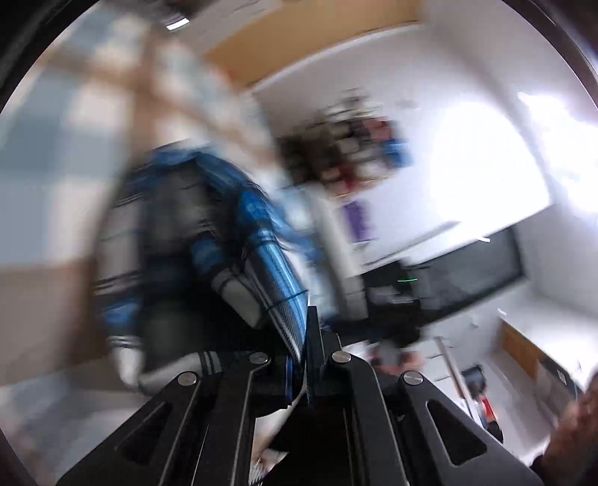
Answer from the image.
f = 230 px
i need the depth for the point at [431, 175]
Roughly 155.4 cm.

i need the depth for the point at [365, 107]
Roughly 144.1 cm.

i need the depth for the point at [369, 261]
Roughly 186.8 cm.

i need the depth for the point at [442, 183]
Roughly 155.3 cm.

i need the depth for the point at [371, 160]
Roughly 148.4 cm.

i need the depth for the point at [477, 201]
Roughly 152.1 cm.

